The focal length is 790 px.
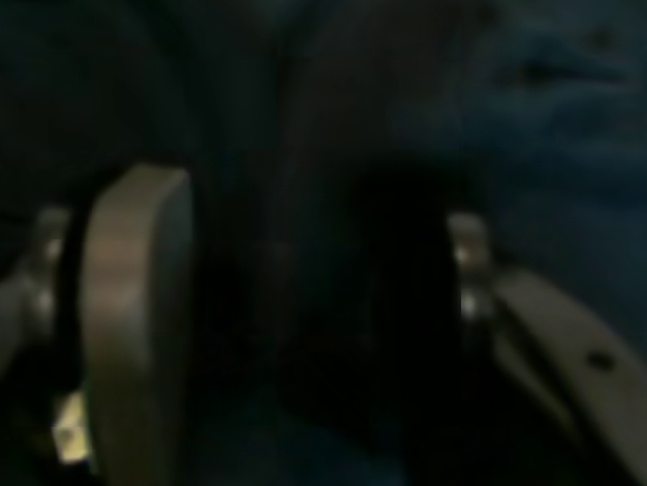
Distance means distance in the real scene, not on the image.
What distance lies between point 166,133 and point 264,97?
23 mm

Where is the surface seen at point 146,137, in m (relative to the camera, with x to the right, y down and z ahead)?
(-0.039, -0.022, 0.171)

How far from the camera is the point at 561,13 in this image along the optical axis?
166 mm

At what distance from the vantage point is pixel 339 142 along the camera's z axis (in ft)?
0.554

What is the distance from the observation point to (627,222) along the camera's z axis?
171 millimetres

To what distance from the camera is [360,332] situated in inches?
6.83

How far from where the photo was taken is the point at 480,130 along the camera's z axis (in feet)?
0.553

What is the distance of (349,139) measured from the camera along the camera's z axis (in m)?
0.169

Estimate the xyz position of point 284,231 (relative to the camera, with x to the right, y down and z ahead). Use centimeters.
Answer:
(-0.9, -0.2, 17.1)

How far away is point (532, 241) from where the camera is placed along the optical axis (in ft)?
0.564

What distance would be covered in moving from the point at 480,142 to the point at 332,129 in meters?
0.031

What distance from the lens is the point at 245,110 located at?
0.168 metres

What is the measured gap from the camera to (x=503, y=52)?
16.7cm

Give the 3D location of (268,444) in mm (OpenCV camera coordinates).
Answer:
(-13, 46, 177)
